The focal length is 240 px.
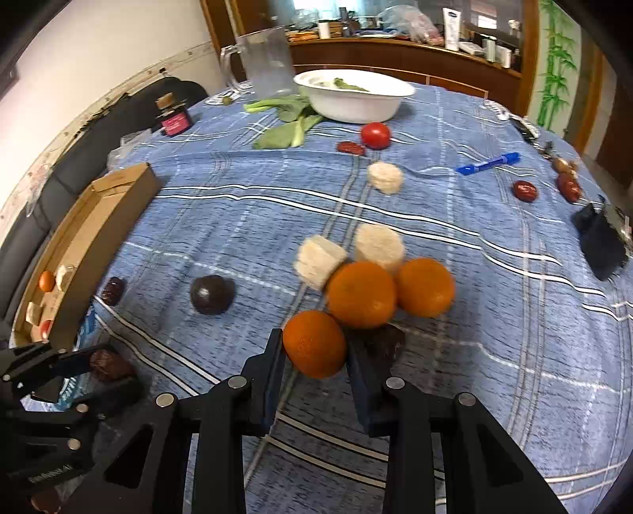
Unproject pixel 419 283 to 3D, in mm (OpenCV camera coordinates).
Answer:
(54, 5, 115)

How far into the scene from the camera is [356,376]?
0.294 feet

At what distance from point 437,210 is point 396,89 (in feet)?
0.672

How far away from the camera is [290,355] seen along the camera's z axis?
0.104 metres

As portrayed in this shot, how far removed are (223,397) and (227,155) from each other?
25.9 centimetres

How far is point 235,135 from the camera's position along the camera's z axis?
288mm

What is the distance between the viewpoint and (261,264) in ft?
0.536

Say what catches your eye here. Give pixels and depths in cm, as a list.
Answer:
- orange (315, 342): 10.1 cm

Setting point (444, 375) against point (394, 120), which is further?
point (394, 120)

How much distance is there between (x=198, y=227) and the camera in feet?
0.641

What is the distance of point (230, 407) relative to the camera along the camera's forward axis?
65mm

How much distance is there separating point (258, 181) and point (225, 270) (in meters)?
0.099

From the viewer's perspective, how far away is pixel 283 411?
11.3 cm

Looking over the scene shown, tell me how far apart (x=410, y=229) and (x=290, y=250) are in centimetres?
8.6

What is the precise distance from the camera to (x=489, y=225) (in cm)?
15.3

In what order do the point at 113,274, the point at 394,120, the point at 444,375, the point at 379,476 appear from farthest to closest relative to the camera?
1. the point at 394,120
2. the point at 113,274
3. the point at 444,375
4. the point at 379,476

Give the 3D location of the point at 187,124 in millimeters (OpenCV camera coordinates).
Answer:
(-243, -287, 361)

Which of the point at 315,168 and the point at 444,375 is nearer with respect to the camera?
the point at 444,375
